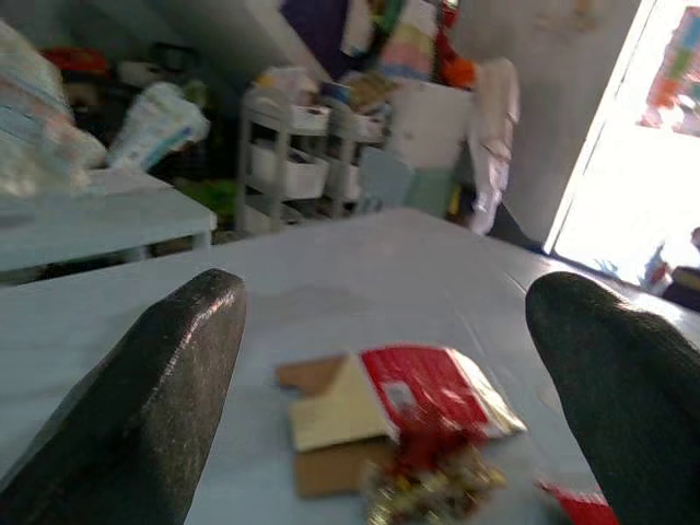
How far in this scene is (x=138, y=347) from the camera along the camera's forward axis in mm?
67

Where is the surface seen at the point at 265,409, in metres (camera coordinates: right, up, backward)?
(-0.057, -0.102, -0.295)

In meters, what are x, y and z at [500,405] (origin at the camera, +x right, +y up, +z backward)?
(0.113, -0.111, -0.330)

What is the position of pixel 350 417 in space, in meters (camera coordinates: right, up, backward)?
(0.000, -0.098, -0.270)

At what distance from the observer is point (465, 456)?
22.9 centimetres

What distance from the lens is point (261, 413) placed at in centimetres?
29.2

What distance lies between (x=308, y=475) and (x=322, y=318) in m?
0.184

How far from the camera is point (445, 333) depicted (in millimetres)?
442

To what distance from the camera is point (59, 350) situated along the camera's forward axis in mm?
309

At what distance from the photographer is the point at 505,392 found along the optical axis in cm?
36.6

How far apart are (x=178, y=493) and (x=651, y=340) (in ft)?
0.256

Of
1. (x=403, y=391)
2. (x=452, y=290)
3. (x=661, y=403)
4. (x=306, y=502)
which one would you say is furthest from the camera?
(x=452, y=290)

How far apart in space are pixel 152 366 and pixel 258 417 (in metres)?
0.243

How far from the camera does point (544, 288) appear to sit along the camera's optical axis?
0.311ft

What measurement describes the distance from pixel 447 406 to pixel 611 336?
237mm

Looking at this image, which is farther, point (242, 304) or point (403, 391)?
point (403, 391)

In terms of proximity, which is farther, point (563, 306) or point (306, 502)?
point (306, 502)

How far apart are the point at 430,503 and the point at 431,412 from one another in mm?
57

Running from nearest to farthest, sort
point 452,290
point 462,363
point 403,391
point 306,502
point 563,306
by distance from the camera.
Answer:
point 563,306
point 306,502
point 403,391
point 462,363
point 452,290

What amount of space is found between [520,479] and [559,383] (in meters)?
0.232

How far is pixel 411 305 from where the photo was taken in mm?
484

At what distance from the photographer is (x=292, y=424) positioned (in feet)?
0.942

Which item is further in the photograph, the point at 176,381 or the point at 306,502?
the point at 306,502
